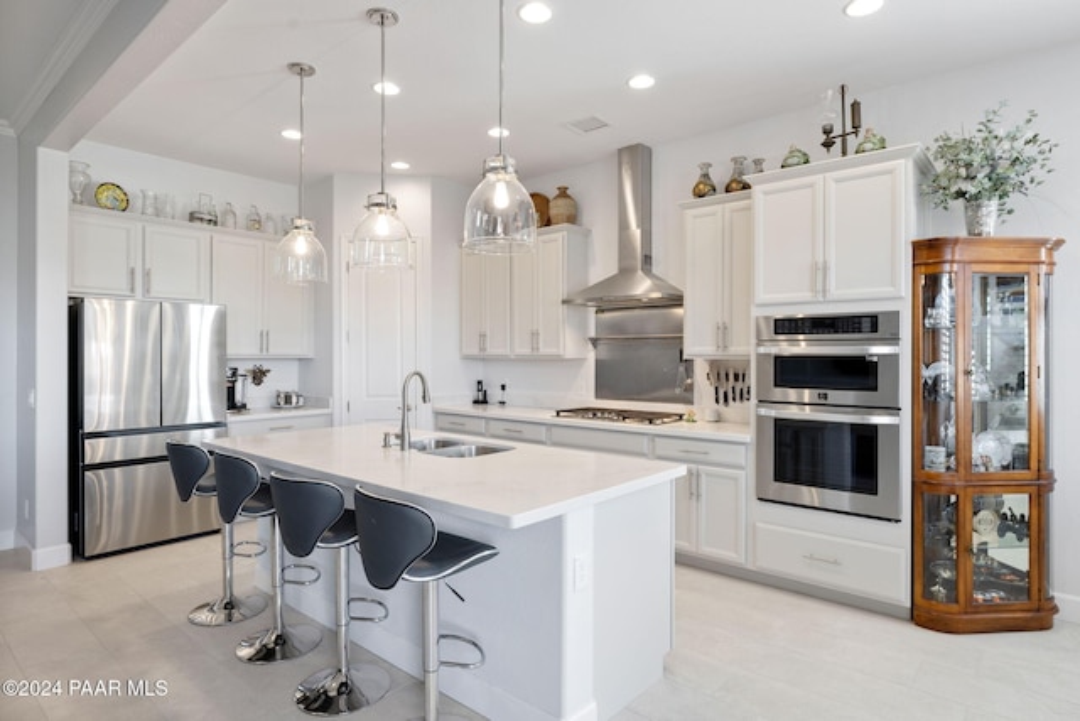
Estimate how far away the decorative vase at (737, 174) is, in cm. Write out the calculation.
Endpoints: (737, 156), (737, 191)
Actual size ~ 23.8 cm
Apparent size = 191 - 156 = 35 px
Focal length ~ 620 px
Distance = focal length * actual size / apparent size = 620 * 23.8 / 35 = 421.6 cm
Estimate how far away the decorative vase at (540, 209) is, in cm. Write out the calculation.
Endpoints: (537, 192), (545, 226)
Actual size ~ 31.0 cm
Apparent size = sqrt((545 - 537)**2 + (226 - 192)**2) = 35 px
Distance = focal length * actual size / apparent size = 620 * 31.0 / 35 = 549.1 cm
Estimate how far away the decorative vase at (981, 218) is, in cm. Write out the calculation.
Endpoints: (981, 200), (981, 236)
Actual size ~ 18.2 cm
Apparent size = 236 - 200 = 36 px
Distance = focal length * actual size / apparent size = 620 * 18.2 / 36 = 313.4 cm
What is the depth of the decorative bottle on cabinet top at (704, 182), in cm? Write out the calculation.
Endpoints: (703, 162), (703, 198)
Actual size ~ 24.7 cm
Apparent size = 198 - 162 = 36 px
Distance = focal length * actual size / apparent size = 620 * 24.7 / 36 = 425.4 cm
